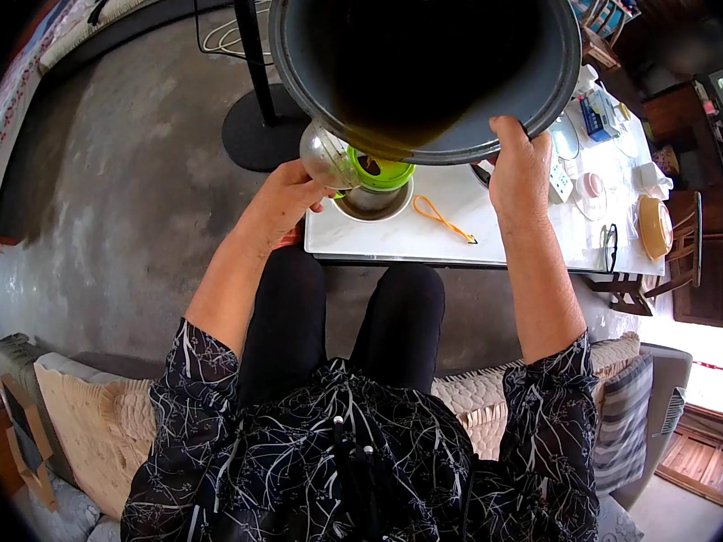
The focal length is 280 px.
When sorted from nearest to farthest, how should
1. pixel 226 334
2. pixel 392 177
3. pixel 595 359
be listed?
pixel 226 334
pixel 392 177
pixel 595 359

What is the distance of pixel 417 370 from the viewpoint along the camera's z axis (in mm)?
461

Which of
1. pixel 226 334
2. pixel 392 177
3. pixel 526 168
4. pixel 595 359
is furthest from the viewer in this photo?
pixel 595 359

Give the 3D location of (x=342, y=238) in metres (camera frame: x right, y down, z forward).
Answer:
(-0.031, -0.052, 0.445)

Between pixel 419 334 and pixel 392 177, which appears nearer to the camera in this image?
pixel 392 177

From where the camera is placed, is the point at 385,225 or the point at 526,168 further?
the point at 385,225

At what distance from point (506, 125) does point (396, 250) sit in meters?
0.292

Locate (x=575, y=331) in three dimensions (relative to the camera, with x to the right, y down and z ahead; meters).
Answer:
(0.215, 0.061, 0.215)

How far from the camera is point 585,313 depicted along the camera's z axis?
42.41 inches

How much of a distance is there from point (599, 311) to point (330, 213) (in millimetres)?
1505

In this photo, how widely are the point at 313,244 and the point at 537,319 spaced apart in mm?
336

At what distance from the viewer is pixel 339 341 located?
925 mm

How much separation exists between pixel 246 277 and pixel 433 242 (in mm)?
317

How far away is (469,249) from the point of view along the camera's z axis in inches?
18.80

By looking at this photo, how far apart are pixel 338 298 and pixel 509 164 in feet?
2.526

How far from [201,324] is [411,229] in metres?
0.351

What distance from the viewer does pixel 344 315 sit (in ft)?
3.017

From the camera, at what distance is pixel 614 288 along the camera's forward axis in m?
1.006

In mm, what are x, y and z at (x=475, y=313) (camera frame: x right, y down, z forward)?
(422, 155, 960)

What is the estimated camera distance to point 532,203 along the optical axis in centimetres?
19.3

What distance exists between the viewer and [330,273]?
893mm

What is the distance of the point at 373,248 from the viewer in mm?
451

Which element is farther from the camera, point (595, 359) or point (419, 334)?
point (595, 359)
